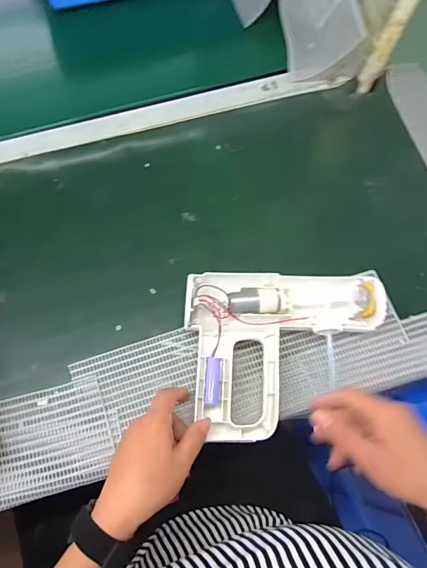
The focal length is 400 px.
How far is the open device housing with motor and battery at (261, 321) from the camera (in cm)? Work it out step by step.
Edge pixels: (184, 314), (387, 314)
Actual size ≈ 21.8 cm
Size in the image = 387 − 184 = 203 px
Distance = focal length × actual size / size in the image = 400 × 21.8 / 203 = 43.0 cm
